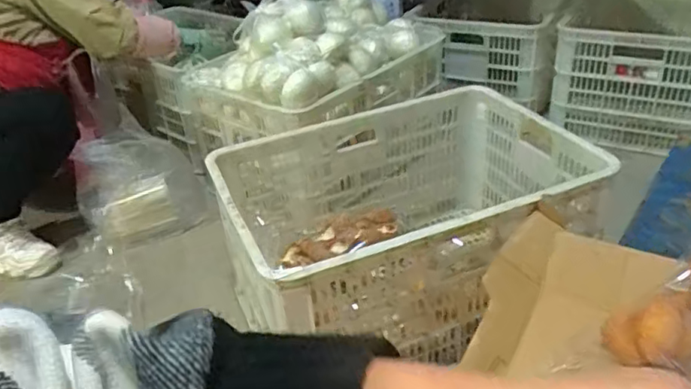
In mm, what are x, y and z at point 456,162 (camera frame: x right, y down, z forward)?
(245, -71, 1309)

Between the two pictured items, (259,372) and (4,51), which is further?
(4,51)

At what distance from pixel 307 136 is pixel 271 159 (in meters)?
0.089

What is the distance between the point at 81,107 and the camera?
4.940 ft

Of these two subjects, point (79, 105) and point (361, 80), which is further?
point (79, 105)

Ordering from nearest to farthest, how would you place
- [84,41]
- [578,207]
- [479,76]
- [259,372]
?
[259,372], [578,207], [84,41], [479,76]

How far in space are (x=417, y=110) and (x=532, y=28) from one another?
59.6 cm

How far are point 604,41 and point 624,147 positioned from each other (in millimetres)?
319

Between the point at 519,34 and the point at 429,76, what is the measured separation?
0.285 metres

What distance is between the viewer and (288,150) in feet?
3.816

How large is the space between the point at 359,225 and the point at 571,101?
2.539ft

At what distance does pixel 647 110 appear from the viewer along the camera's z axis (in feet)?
5.176

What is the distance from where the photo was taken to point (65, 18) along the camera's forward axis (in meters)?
1.445

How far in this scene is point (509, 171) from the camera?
1211mm

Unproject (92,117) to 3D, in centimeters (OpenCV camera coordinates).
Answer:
(-66.6, -20.5, 152.9)

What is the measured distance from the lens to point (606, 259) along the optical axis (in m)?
0.845

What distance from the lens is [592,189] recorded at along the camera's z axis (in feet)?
3.144

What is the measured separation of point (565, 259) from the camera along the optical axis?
876 mm

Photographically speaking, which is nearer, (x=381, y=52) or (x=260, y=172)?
(x=260, y=172)

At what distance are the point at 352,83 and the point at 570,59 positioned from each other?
0.639 meters

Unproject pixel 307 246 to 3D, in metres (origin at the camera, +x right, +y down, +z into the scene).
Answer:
(-0.080, 0.107, 1.226)

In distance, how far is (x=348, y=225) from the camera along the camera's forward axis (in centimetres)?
122.7

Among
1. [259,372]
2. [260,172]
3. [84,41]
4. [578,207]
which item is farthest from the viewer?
[84,41]
